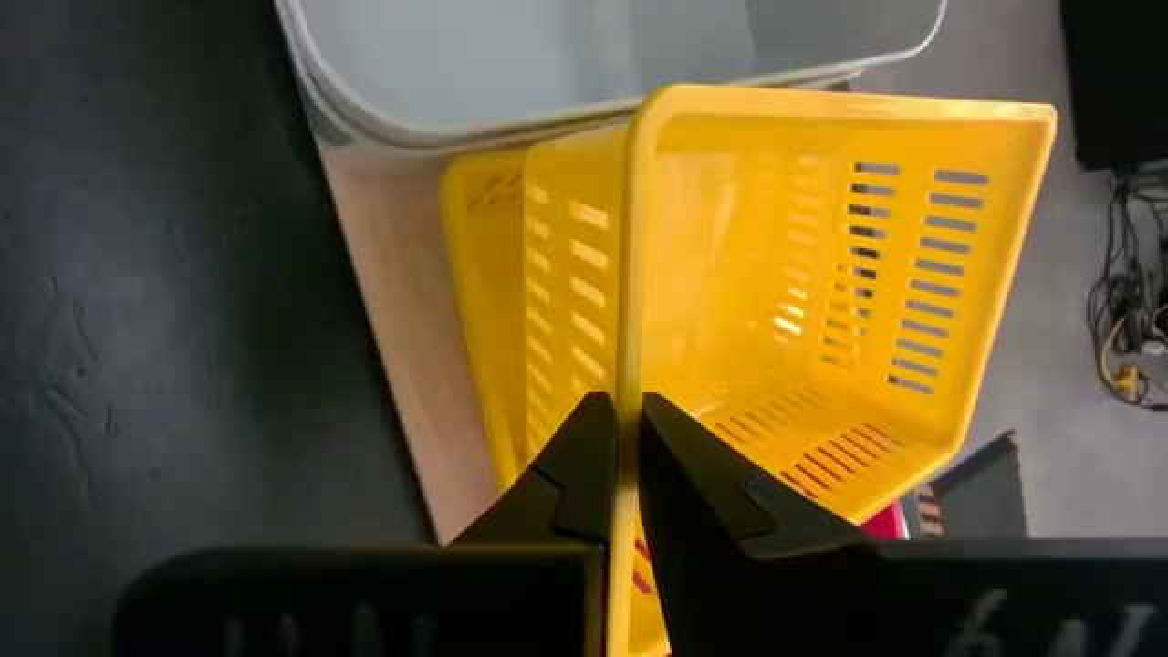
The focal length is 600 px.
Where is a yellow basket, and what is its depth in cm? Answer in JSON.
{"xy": [740, 254], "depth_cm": 23.1}
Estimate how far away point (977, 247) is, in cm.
19.2
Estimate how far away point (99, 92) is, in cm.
21.6
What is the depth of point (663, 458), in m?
0.082
